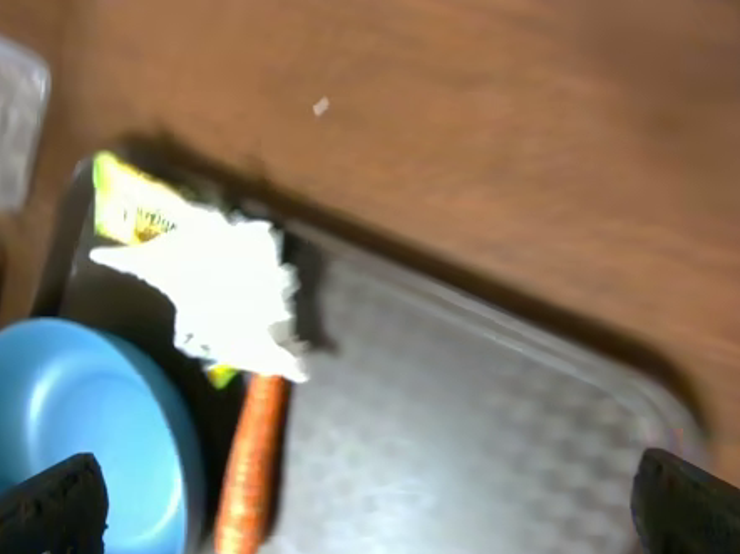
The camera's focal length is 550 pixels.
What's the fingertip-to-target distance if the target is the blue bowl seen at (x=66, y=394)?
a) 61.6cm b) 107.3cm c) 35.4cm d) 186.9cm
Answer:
c)
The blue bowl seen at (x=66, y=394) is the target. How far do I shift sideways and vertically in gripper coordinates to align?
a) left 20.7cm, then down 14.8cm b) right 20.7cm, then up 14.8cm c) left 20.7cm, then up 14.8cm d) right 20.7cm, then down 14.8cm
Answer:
a)
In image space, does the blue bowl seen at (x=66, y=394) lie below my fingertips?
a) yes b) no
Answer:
b)
